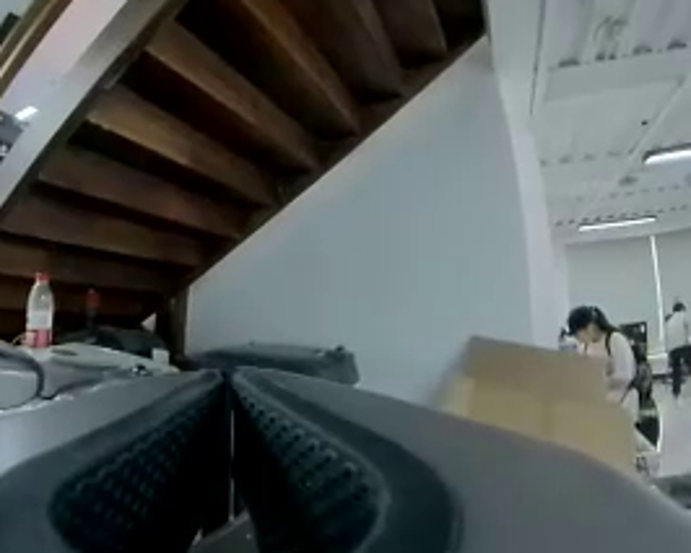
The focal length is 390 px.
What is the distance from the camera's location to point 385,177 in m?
1.854

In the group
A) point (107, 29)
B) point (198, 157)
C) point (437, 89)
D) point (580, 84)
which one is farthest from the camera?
point (580, 84)

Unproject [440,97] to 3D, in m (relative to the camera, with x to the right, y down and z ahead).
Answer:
(0.487, -0.829, 1.783)

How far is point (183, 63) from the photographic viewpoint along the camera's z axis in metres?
0.935

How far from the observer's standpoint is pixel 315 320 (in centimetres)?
196.3

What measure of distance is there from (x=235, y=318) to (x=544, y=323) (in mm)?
1543

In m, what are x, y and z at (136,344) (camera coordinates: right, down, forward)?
(-1.026, 0.384, 1.834)

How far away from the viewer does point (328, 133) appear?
1.795 meters

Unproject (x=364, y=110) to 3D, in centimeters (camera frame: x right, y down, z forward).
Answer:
(11.9, -78.7, 180.1)

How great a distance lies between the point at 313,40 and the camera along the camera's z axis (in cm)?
126.9

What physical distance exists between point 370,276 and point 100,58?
145.2 centimetres

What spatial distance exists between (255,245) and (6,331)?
1.317 metres

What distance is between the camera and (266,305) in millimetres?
2031

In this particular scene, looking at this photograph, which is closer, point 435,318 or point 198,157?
point 198,157

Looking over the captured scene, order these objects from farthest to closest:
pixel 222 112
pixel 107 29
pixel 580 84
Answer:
1. pixel 580 84
2. pixel 222 112
3. pixel 107 29

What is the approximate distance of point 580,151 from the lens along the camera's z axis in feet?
11.567

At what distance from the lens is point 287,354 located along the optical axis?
1522mm

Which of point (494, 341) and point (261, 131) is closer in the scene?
point (261, 131)

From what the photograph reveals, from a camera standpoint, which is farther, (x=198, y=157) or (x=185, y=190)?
(x=185, y=190)

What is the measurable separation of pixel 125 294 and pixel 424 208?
64.17 inches

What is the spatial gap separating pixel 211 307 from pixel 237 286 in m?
0.209

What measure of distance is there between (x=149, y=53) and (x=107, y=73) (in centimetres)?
12.8

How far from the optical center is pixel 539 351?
1629mm
